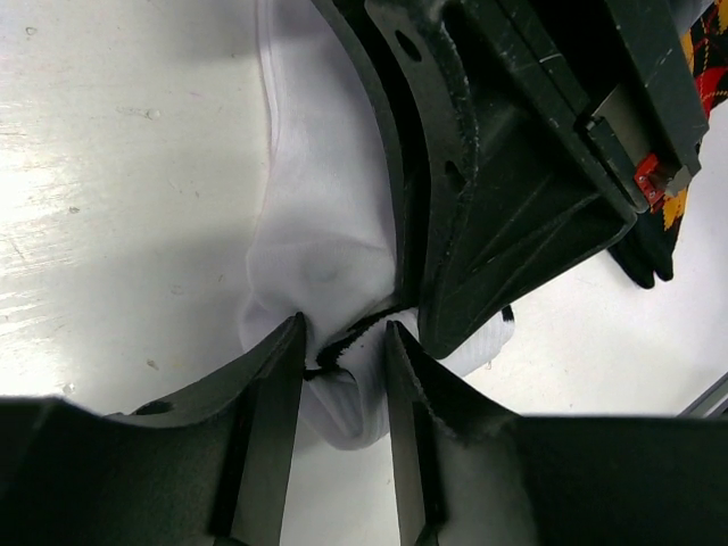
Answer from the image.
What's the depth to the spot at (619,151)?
11.0 centimeters.
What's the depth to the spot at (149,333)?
13.8 centimeters.
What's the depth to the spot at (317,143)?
15.7 centimeters.
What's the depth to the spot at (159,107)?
13.6 centimeters.
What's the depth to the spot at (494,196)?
12.0 centimeters.
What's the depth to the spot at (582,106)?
9.7 centimeters.
